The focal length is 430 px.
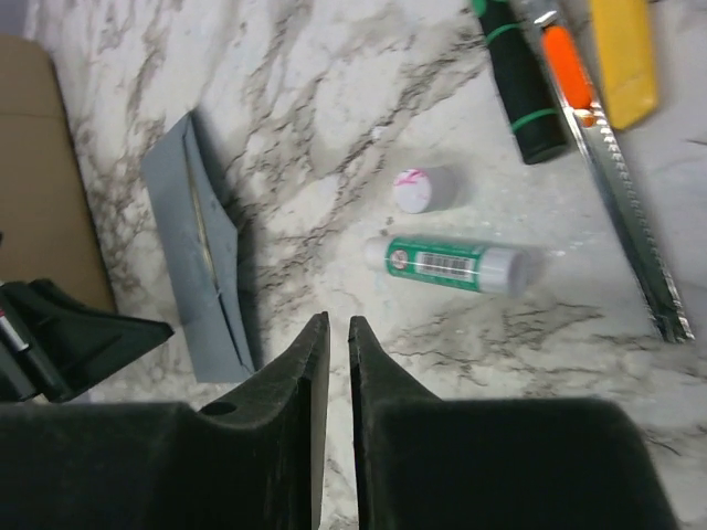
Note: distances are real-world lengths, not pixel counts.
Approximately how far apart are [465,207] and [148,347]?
29.1cm

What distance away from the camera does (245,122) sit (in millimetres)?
294

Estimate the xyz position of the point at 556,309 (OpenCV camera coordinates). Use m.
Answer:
(0.080, 0.017, 0.173)

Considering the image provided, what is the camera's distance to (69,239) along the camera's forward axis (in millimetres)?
520

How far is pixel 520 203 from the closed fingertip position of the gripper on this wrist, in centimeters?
8.9

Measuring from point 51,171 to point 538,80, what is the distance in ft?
1.893

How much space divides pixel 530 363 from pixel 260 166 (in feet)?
0.679

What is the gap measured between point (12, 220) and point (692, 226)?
1.977ft

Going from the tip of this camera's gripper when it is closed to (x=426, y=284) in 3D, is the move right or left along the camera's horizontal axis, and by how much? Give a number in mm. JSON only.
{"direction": "right", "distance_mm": 40}

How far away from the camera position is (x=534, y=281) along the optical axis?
0.177m

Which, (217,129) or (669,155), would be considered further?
(217,129)

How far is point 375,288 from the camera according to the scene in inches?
9.38

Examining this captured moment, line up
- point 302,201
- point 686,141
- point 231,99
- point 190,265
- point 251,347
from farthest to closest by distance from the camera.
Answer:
point 190,265 → point 251,347 → point 231,99 → point 302,201 → point 686,141

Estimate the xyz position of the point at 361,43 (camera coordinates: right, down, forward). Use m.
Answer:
(0.002, -0.113, 0.217)

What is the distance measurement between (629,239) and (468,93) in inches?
3.40

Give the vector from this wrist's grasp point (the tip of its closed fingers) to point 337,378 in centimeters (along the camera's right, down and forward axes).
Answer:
(-0.6, 5.0, 12.4)

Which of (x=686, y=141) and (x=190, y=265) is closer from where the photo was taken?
(x=686, y=141)

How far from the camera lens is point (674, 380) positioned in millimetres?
149

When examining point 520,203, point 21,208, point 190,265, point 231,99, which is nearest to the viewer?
point 520,203

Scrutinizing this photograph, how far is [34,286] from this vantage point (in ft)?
1.157

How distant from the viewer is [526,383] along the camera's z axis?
187 millimetres

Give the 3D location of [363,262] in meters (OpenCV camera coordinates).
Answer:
(0.004, -0.003, 0.240)

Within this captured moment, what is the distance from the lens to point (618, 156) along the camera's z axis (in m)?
0.145

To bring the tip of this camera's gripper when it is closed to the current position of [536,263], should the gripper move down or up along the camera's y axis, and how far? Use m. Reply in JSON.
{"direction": "up", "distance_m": 0.021}

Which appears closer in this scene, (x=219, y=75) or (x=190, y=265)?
(x=219, y=75)

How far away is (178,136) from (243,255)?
123 millimetres

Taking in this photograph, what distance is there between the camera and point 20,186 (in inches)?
19.45
